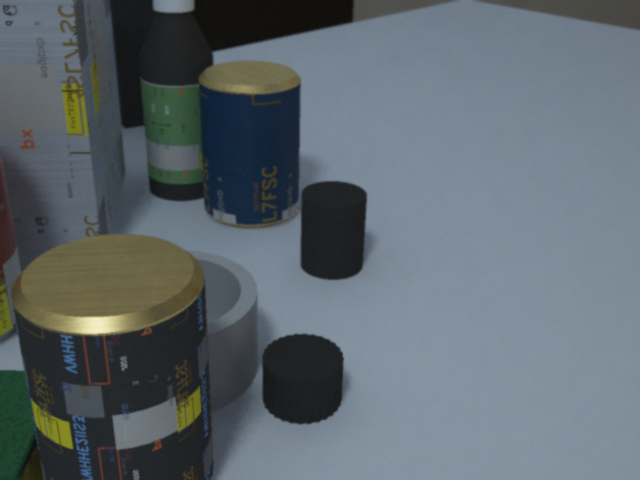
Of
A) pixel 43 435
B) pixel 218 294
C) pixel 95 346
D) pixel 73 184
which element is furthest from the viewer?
pixel 73 184

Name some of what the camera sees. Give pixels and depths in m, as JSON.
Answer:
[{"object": "bottle", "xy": [174, 100], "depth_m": 0.591}, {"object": "cap", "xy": [302, 378], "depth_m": 0.387}]

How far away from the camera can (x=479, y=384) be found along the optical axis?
430mm

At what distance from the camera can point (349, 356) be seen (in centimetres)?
45.0

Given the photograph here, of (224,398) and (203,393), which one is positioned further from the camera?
(224,398)

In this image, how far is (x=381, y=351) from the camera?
455 mm

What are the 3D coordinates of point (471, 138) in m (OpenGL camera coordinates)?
(0.151, 0.101, -0.780)

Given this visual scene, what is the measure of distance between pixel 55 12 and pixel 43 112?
6.1cm

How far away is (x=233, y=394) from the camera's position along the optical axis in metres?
0.41

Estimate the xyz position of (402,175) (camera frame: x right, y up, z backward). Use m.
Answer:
(0.073, 0.057, -0.691)

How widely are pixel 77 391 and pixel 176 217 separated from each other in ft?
1.06

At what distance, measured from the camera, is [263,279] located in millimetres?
524

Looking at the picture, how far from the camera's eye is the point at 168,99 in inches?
23.27

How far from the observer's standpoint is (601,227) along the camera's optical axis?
60.9cm

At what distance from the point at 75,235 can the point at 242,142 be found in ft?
0.43

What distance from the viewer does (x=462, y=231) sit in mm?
596

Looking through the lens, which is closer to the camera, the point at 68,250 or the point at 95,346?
the point at 95,346

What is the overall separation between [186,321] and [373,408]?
147 millimetres
